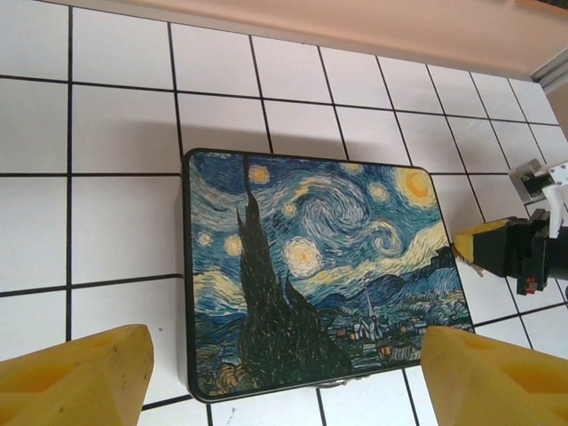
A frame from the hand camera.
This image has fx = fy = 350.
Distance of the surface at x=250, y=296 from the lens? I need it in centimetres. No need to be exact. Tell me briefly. From the viewpoint of this photo, the surface at x=250, y=296 is 24 cm away.
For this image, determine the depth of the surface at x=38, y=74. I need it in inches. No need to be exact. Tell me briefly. Along the camera's viewing axis, the surface at x=38, y=74 is 13 in out.
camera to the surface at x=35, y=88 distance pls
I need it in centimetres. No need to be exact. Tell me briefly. From the viewpoint of this photo, the surface at x=35, y=88 is 33 cm away.
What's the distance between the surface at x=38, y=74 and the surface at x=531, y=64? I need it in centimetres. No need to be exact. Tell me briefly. Going straight from the surface at x=38, y=74 to the surface at x=531, y=64 covers 82 cm.
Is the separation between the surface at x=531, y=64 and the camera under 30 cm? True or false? False
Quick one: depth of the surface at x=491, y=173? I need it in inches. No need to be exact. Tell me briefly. From where the picture was taken, the surface at x=491, y=173 is about 21 in away.
